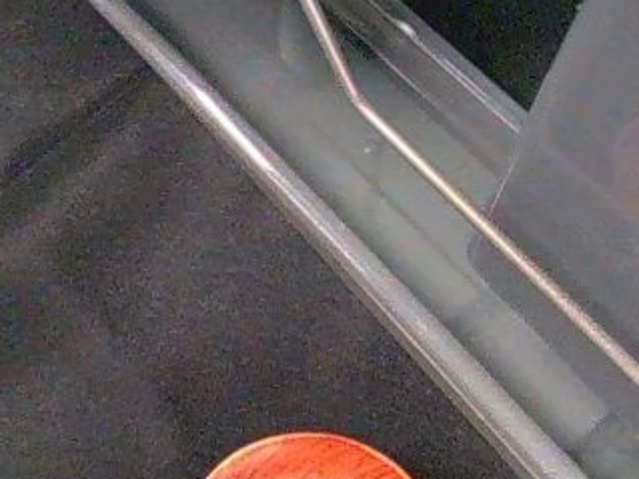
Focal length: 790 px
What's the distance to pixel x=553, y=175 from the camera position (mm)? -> 141 mm
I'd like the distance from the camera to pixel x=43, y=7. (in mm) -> 262 mm
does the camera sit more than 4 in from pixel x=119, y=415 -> yes
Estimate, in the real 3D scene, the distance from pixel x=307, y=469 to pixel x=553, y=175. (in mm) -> 89 mm
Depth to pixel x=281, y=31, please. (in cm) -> 24.6 cm
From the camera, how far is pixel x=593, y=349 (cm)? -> 16.0 cm
